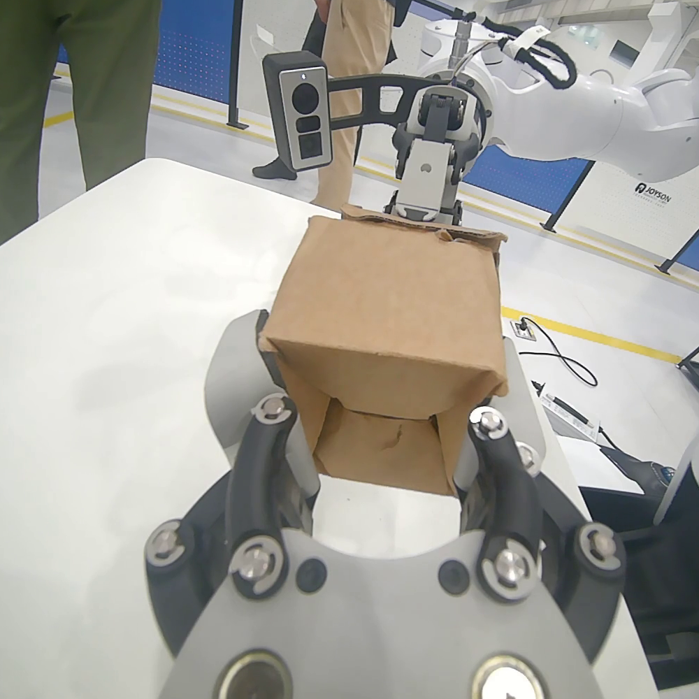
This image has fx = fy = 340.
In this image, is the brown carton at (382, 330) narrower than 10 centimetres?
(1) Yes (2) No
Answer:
1
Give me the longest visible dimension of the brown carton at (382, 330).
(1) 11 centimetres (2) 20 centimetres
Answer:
1
